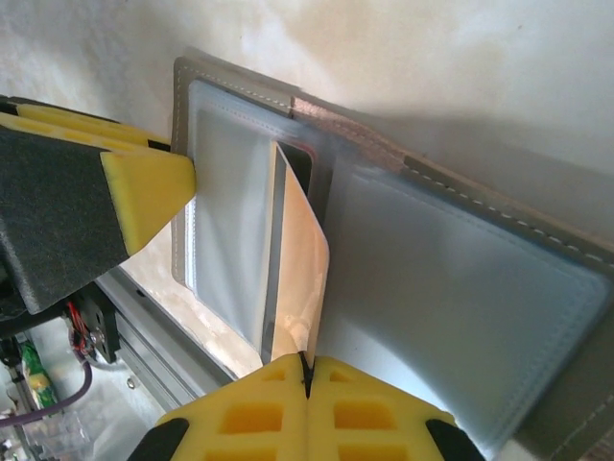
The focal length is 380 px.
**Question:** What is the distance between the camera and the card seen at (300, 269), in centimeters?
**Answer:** About 11.2 centimeters

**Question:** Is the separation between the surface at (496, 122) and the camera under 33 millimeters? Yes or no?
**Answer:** No

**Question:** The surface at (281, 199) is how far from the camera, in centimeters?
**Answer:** About 12.0 centimeters

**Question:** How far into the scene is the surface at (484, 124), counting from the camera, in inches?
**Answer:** About 3.2 inches

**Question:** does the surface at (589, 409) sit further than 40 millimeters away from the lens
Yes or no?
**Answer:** Yes

